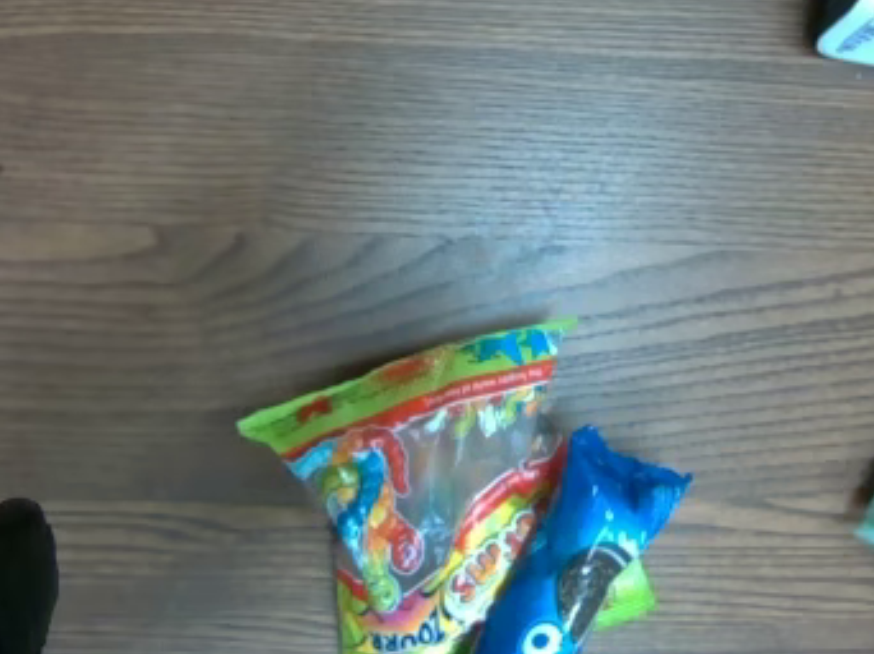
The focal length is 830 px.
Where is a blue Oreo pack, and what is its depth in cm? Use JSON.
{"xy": [619, 494], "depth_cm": 34.2}
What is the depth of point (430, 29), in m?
0.391
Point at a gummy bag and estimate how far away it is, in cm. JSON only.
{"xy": [420, 448], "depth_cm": 32.8}
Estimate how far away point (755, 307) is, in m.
0.404
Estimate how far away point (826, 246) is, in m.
0.409
